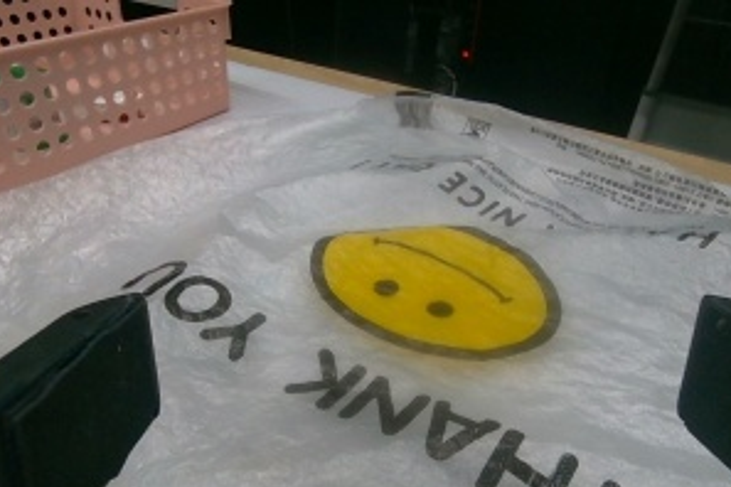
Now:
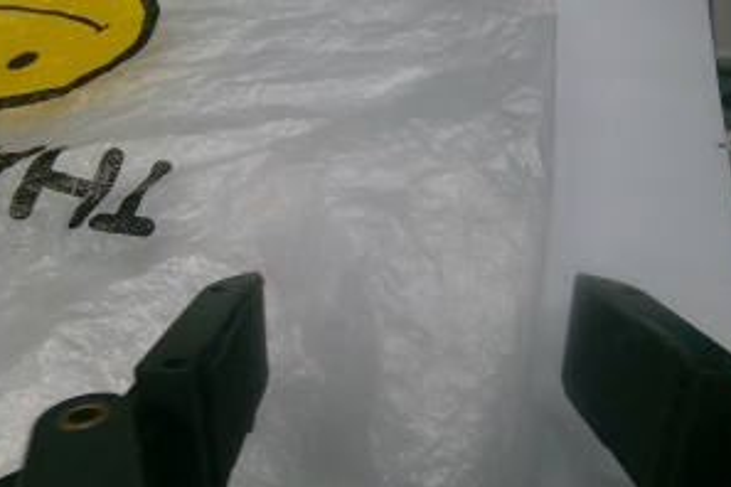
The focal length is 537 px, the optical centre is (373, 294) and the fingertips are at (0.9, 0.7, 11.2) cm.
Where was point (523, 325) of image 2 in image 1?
out of view
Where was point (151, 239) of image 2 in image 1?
out of view
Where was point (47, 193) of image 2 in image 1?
[509, 476]
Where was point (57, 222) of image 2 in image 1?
out of view
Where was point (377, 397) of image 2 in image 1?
out of view
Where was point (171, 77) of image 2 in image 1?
[588, 381]
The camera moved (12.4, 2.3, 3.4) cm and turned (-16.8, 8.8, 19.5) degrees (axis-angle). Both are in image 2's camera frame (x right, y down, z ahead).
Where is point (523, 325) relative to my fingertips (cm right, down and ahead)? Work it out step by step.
Match in image 1: out of view, so can't triangulate
Depth: about 12.5 cm
Right of the camera = (x - centre x) * depth / focal length = (523 - 373) * 12.5 / 537 = 3.5 cm
Down from the camera = (y - centre y) * depth / focal length = (325 - 294) * 12.5 / 537 = 0.7 cm
Offset = (right, down, depth) - fingertips = (3.5, 0.7, 12.5) - (0.9, 0.7, 11.2) = (2.6, 0.0, 1.3) cm
Between the fingers? maybe
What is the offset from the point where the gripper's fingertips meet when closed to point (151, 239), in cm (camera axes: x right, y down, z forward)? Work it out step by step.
Match in image 1: out of view, so can't triangulate
Depth: about 14.8 cm
Right of the camera = (x - centre x) * depth / focal length = (151 - 373) * 14.8 / 537 = -6.1 cm
Down from the camera = (y - centre y) * depth / focal length = (239 - 294) * 14.8 / 537 = -1.5 cm
Offset = (right, down, depth) - fingertips = (-6.1, -1.5, 14.8) - (0.9, 0.7, 11.2) = (-7.0, -2.2, 3.6) cm
Between the fingers? no
